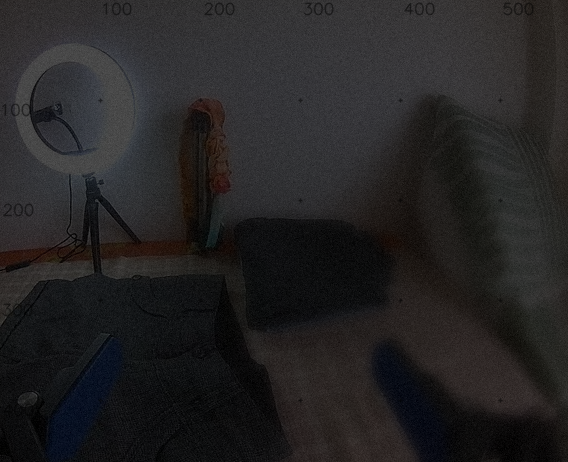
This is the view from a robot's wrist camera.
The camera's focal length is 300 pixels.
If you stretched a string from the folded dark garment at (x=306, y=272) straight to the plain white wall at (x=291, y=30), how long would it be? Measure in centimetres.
Estimated: 49.4 centimeters.

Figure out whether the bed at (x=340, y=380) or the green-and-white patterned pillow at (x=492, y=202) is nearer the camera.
That would be the bed.

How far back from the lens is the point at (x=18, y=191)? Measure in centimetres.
About 51.4 centimeters.

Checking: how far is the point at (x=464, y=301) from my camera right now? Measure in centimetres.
Depth: 56.8 centimeters.

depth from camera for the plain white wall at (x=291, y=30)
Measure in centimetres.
54.2 centimeters, roughly.

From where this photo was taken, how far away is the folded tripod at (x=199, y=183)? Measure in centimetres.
Maybe 56.8 centimeters.

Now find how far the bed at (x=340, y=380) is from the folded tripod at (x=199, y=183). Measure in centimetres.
Estimated: 43.0 centimeters.

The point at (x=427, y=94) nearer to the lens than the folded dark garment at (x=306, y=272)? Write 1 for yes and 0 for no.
0

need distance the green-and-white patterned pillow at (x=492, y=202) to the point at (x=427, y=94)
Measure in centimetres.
Looks like 32.6 centimeters.

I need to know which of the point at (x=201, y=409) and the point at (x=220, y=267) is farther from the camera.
The point at (x=220, y=267) is more distant.

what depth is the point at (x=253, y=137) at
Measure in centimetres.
63.3 centimeters.

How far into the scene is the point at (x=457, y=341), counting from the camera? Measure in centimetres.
Estimated at 45.6 centimeters.

